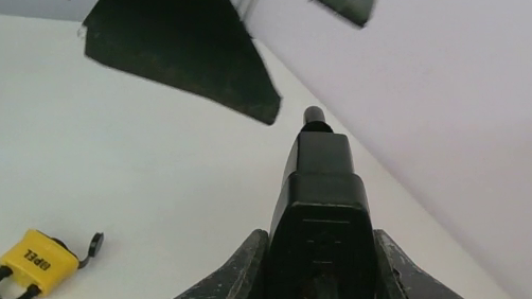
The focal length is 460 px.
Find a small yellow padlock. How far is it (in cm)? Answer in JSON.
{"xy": [38, 262], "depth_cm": 36.4}
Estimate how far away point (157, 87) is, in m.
0.666
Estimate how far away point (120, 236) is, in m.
0.449
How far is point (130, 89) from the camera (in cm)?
63.1
